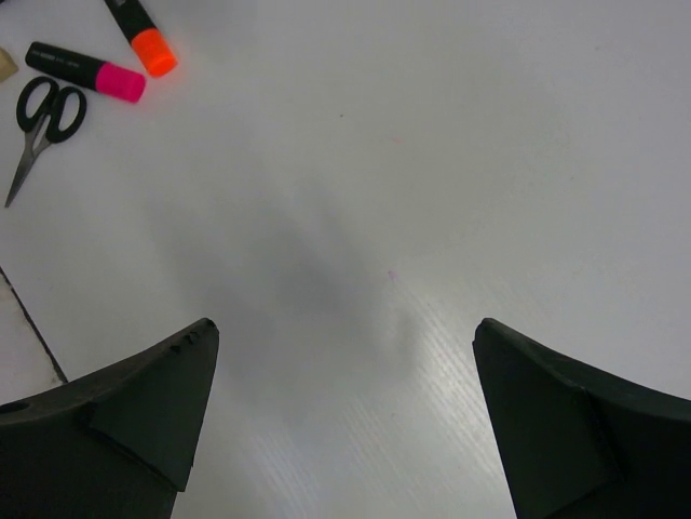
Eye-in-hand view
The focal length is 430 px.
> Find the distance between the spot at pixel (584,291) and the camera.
12.8 inches
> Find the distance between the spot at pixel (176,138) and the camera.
14.0 inches
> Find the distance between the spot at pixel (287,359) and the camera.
13.0 inches
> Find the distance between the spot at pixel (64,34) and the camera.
14.6 inches
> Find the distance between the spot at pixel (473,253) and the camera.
13.1 inches
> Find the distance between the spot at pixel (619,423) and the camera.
2.7 inches
